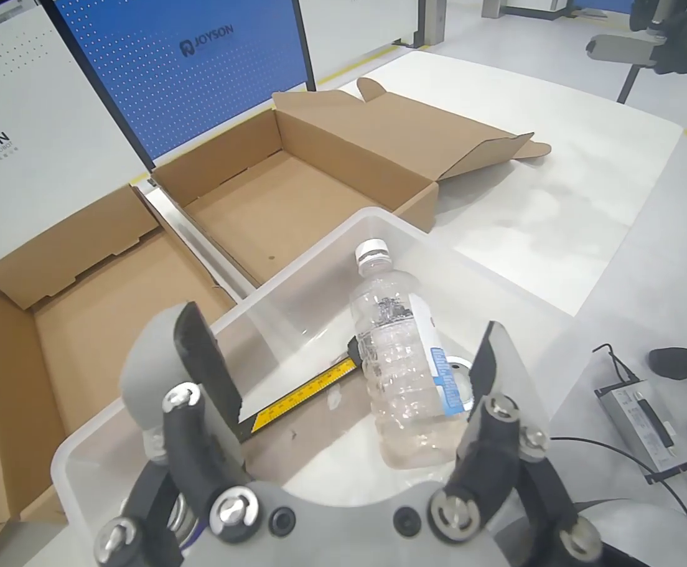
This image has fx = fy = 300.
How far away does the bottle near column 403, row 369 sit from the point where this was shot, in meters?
Close to 0.194 meters.
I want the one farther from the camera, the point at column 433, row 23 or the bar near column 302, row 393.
The point at column 433, row 23 is the more distant one.
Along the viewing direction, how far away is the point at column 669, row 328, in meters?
It's 0.957 meters away.
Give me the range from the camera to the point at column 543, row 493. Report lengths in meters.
Somewhere near 0.067 meters.
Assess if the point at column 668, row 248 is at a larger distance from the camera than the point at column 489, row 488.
Yep.
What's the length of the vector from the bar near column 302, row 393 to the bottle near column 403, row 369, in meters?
It comes to 0.110 meters.
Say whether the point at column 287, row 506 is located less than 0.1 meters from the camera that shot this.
Yep.
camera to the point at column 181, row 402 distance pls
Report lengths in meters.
About 0.082 meters from the camera.
